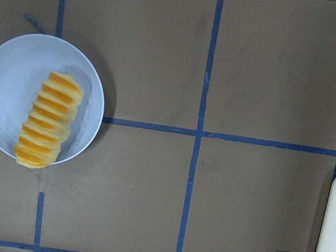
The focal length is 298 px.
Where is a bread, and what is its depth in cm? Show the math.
Location: (49, 120)
Edges: (28, 167), (71, 75)
Apparent size = √((71 − 28)² + (167 − 75)²) = 102 px
Real size ≈ 15.2 cm
Depth = focal length × real size / apparent size = 298 × 15.2 / 102 = 44.4 cm
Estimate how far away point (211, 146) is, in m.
0.492
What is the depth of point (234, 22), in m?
0.464
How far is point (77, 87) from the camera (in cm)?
44.9
